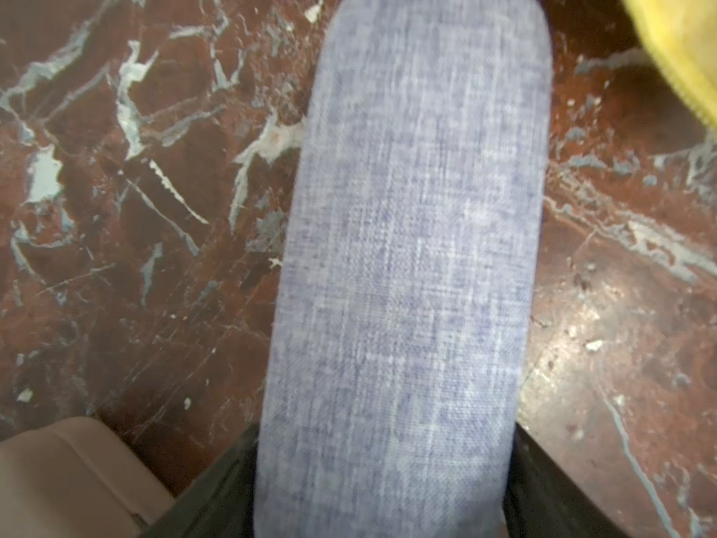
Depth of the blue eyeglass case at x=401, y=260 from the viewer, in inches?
2.5

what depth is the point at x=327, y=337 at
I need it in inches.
2.7

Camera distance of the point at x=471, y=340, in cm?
6.5

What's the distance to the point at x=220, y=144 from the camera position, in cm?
11.6

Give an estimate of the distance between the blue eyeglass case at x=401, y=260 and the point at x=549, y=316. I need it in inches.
2.5

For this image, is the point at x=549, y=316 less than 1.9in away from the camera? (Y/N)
N

